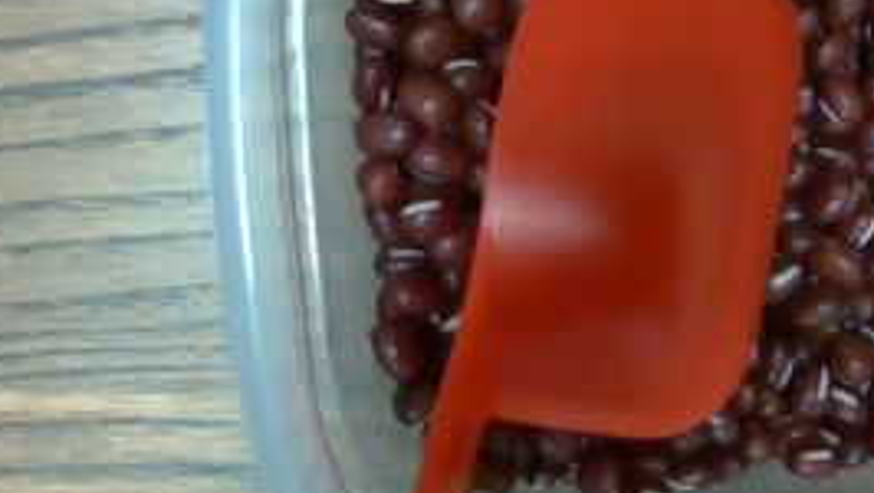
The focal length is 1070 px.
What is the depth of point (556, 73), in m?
0.12
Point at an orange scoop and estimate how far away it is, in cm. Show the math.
Position in the image: (642, 129)
Edge pixels: (474, 270), (753, 331)
Span in pixels = sqrt((753 - 474)^2 + (331 - 270)^2) = 286 px
Physical span ≈ 3.3 cm
Distance = focal length * physical span / span in pixels = 1070 * 3.3 / 286 = 12.3 cm
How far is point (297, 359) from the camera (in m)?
0.18
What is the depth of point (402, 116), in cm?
14.7
